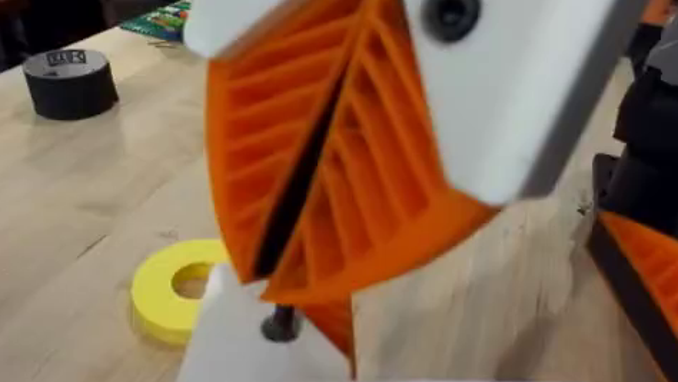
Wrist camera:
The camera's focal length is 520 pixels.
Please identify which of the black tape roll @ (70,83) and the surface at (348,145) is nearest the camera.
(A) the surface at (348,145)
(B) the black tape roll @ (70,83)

(A)

